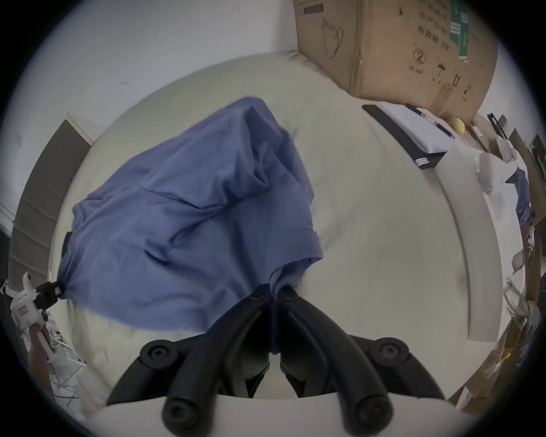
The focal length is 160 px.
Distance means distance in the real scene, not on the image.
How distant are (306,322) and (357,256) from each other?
99mm

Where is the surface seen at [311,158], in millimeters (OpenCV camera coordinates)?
(46, -73, 184)

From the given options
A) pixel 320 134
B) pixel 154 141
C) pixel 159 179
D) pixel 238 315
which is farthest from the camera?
pixel 154 141

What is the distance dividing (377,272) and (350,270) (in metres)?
0.029

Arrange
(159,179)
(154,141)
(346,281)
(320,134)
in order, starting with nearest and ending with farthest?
(346,281) < (159,179) < (320,134) < (154,141)

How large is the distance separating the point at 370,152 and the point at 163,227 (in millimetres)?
276

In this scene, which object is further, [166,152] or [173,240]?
[166,152]

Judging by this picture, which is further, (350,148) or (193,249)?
(350,148)

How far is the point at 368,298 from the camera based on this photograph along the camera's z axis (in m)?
0.122

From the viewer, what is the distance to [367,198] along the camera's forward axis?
157 millimetres

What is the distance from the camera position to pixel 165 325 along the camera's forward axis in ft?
0.417

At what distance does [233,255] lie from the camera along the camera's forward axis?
150mm

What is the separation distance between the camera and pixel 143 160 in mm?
205

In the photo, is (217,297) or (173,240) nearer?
(217,297)

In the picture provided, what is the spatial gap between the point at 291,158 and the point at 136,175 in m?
0.250

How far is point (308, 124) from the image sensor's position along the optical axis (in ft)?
0.692

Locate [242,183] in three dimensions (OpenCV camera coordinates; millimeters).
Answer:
(-32, -36, 162)

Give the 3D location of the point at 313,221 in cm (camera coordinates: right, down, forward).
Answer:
(4.0, 0.3, 15.5)

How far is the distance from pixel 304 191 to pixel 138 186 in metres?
0.242

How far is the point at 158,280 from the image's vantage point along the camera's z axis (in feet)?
0.465

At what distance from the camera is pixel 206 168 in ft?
0.556

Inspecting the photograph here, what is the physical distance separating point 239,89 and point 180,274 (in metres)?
0.391

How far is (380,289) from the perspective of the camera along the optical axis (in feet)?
0.403
